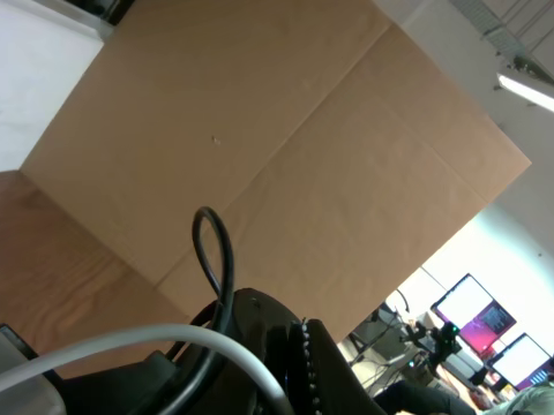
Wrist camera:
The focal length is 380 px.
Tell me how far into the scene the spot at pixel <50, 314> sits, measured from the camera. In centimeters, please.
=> Maybe 63.6 centimeters.
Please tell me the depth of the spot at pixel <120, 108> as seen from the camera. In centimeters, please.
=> The camera is 78.9 centimeters from the spot at pixel <120, 108>.
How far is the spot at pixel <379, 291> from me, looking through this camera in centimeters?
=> 83.7 centimeters or so.
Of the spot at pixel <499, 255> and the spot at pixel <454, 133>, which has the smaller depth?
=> Closer: the spot at pixel <454, 133>
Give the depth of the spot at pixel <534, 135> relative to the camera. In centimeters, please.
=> Roughly 312.4 centimeters from the viewpoint.
